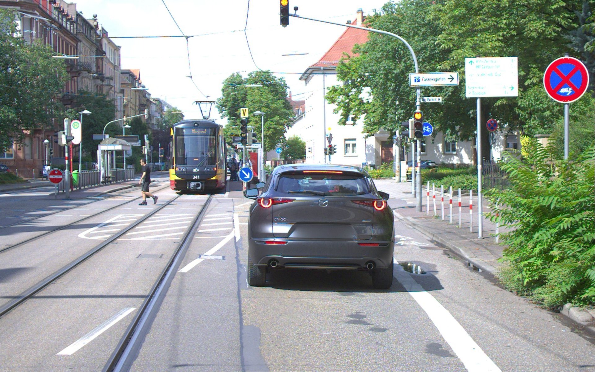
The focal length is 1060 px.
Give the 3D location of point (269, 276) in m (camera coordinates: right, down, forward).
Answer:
(-0.32, 1.12, 12.78)

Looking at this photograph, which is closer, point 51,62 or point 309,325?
point 309,325

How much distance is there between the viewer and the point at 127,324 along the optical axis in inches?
391

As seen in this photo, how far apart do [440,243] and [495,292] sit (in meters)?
7.86

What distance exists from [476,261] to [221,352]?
1032cm

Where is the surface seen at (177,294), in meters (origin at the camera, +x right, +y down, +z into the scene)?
(-1.35, 1.28, 12.13)

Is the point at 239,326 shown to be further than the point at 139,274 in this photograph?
No

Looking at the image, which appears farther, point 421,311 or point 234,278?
point 234,278

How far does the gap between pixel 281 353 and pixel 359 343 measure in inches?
33.2

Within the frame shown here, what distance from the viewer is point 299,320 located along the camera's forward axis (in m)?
10.5

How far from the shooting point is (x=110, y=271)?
47.9 feet

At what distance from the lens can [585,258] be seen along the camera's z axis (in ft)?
37.2

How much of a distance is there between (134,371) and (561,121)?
2206 centimetres

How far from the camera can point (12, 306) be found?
11.2 m

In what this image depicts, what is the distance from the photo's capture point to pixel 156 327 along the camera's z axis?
9799 millimetres

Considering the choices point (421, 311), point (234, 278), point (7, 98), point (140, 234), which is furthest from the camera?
point (7, 98)

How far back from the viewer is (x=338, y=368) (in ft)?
26.1

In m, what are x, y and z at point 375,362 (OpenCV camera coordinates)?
(0.63, 1.41, 8.35)

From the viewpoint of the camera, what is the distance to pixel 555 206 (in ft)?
40.8

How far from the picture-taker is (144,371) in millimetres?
7663

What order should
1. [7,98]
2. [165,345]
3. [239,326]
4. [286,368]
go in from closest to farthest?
[286,368]
[165,345]
[239,326]
[7,98]

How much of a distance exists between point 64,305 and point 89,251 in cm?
681

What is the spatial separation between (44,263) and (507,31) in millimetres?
27352
